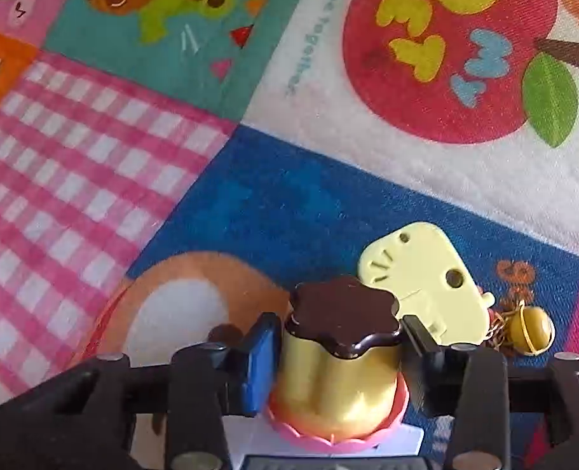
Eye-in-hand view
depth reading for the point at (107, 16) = 31 cm
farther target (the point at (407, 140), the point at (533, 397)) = the point at (407, 140)
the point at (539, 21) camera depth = 20 cm
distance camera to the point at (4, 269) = 24 cm
